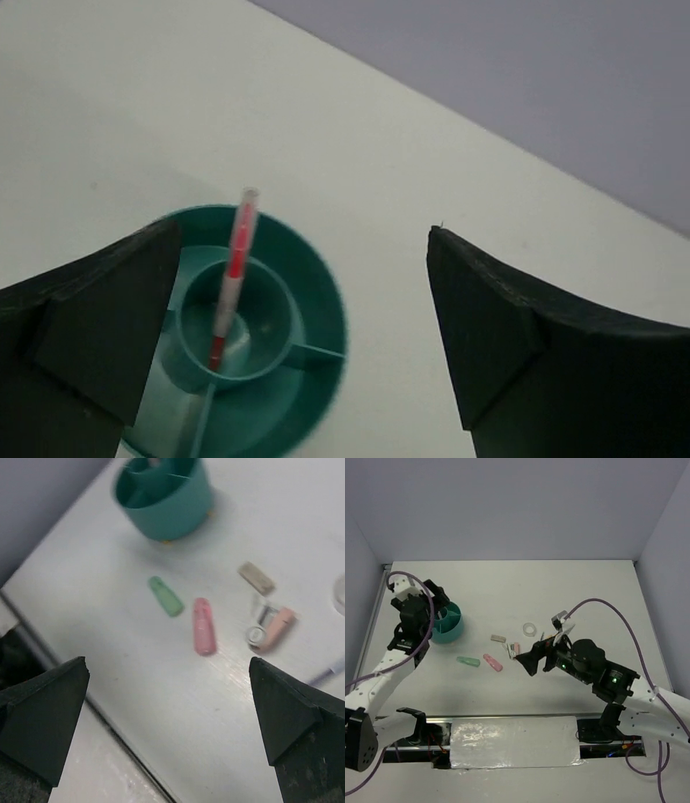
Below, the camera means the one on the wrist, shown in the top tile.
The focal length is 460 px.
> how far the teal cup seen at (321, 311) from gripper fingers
Looks like 6.5 inches.
